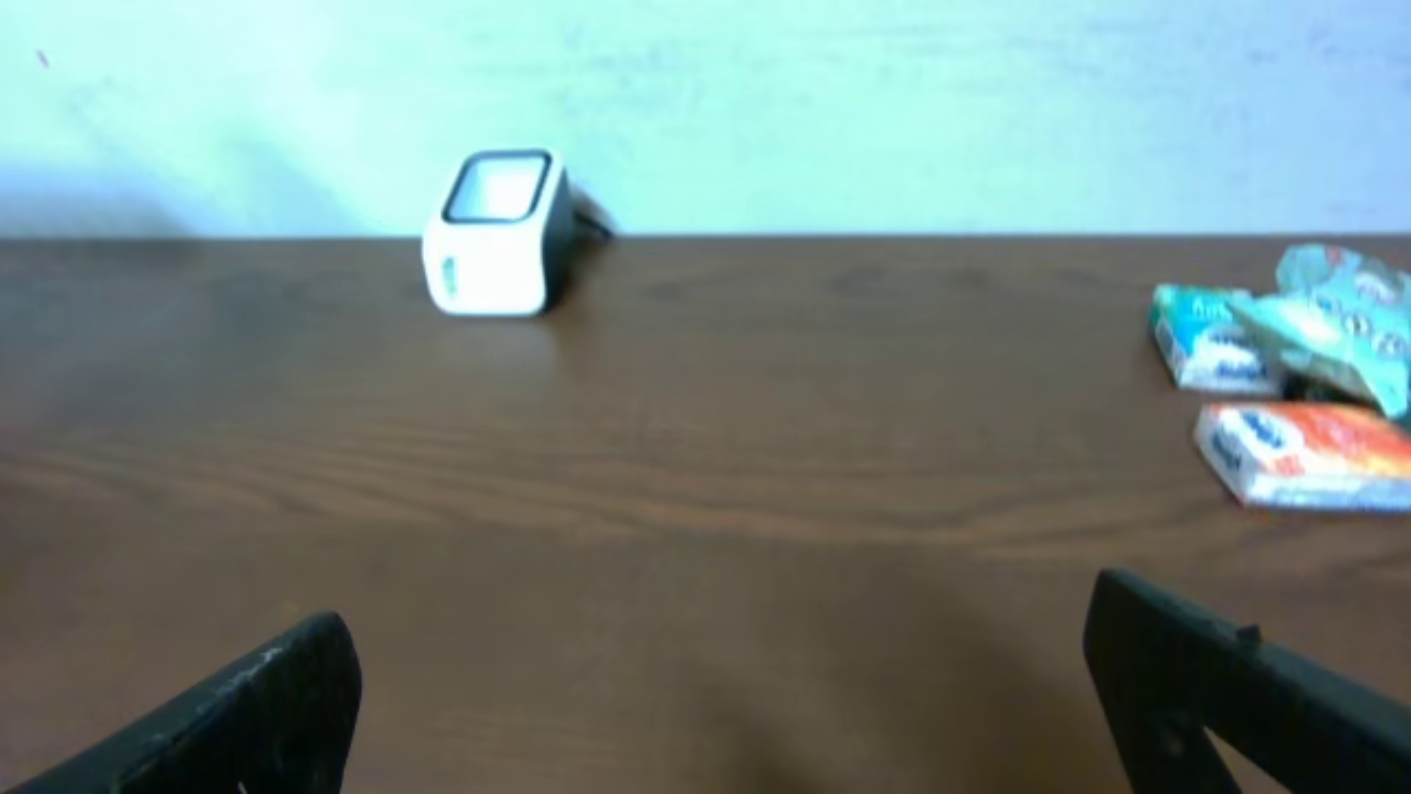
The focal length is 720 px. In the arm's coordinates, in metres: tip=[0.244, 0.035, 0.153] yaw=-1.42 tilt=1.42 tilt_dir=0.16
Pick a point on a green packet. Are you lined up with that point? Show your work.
Green packet: at (1330, 327)
Where the gripper would land if lowered straight down: below the picture
Gap right in the picture: about 0.295 m
Gap up in the picture: about 0.242 m
Picture right, in the arm's axes = (cos(yaw), sin(yaw)) = (cos(-1.42), sin(-1.42)) = (0.150, -0.989)
Picture up, in the arm's axes = (-sin(yaw), cos(yaw)) = (0.989, 0.150)
Move = gap right * picture right + gap up * picture up = 0.295 * (0.150, -0.989) + 0.242 * (0.989, 0.150) = (0.284, -0.255) m
Goal = tip + move = (0.244, 0.035) + (0.284, -0.255) = (0.528, -0.220) m
Length of the move = sqrt(0.284^2 + (-0.255)^2) = 0.382 m
Lined up (within 0.02 m)? 0.382 >= 0.02, so no
